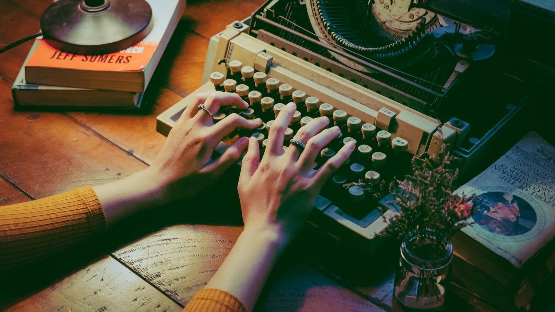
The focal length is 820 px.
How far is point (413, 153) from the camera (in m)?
0.924
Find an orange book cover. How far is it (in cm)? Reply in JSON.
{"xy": [94, 62], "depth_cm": 107.2}
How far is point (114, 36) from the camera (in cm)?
110.6
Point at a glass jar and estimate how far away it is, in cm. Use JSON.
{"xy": [423, 270], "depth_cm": 81.0}
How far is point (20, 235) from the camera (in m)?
0.858
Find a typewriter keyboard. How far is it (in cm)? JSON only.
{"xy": [312, 100], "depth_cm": 97.8}
